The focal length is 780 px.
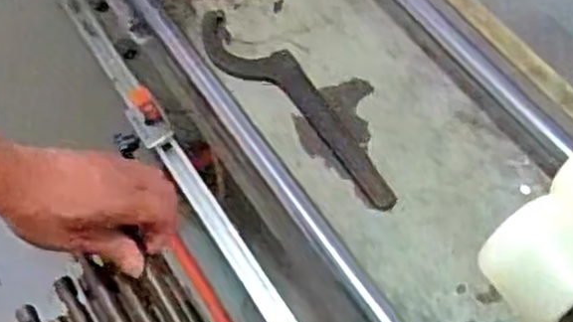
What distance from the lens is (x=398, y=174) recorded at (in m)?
0.780

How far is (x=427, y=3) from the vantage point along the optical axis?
0.863 meters

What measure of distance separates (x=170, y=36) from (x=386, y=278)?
13.89 inches

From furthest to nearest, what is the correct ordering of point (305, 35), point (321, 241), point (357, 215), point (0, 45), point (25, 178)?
point (0, 45) > point (305, 35) > point (357, 215) > point (321, 241) > point (25, 178)

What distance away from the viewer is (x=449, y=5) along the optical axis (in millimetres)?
857

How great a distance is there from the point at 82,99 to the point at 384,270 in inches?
21.63

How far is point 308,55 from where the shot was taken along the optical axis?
0.863 metres

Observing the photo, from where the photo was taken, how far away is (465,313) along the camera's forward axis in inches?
27.50

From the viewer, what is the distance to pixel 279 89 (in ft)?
2.784

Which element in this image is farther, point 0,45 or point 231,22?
point 0,45

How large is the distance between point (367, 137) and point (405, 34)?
0.137 meters

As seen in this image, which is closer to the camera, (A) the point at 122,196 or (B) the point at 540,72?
(A) the point at 122,196

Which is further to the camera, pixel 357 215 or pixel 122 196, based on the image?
pixel 357 215

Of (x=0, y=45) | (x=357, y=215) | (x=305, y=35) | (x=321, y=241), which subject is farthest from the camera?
(x=0, y=45)

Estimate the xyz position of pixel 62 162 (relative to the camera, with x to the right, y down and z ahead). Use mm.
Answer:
(-168, 1, 592)

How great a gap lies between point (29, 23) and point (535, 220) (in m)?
0.822

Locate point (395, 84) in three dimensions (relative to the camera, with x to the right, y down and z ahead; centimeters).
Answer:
(11.7, -8.2, 83.3)

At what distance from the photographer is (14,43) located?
1082mm

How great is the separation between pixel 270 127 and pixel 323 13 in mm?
162

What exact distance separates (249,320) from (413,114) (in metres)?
0.272

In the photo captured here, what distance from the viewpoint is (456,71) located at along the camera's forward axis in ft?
2.712

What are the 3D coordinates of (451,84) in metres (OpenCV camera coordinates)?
(0.175, -0.081, 0.821)

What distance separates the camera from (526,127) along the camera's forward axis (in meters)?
0.770
